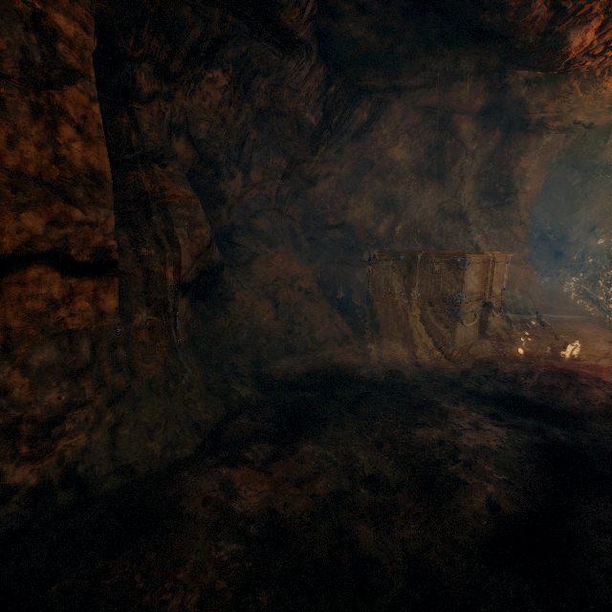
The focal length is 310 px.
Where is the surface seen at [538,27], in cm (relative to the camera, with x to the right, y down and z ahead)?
(293, -351, 385)

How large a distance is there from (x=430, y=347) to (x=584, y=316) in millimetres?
6103

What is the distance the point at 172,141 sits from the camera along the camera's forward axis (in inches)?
166

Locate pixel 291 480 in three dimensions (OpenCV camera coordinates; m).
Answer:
(-0.11, 1.34, 2.35)

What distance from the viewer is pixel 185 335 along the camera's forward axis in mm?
4082

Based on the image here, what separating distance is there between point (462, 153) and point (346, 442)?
8822 mm

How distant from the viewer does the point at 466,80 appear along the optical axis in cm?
625

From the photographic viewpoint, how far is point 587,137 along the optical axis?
837 centimetres

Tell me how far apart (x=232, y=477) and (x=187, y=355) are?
1.66 metres

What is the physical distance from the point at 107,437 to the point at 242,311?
297 cm

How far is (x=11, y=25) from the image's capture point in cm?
162

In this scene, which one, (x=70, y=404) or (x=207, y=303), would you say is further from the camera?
(x=207, y=303)

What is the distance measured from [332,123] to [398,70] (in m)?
1.50

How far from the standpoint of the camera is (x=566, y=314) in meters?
8.93

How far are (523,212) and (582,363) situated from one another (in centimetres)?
611

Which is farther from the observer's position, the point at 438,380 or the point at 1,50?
the point at 438,380

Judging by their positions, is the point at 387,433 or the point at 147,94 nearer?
the point at 387,433

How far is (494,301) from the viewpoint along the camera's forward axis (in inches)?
243

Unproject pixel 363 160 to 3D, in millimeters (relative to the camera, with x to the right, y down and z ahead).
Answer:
(1592, -4014, 8422)

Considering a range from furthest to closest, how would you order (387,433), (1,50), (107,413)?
1. (387,433)
2. (107,413)
3. (1,50)

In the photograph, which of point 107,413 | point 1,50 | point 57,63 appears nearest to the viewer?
point 1,50

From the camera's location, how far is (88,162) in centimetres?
194

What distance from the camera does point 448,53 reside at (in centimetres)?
503
